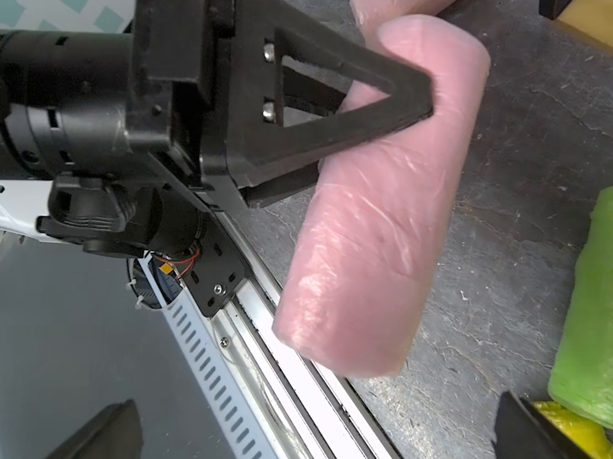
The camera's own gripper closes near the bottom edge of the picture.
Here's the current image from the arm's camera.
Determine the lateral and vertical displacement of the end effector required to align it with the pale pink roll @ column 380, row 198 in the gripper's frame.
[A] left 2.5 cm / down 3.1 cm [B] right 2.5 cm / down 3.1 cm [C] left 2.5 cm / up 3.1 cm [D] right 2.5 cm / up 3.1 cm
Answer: D
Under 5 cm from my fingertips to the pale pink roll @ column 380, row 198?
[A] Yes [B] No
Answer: B
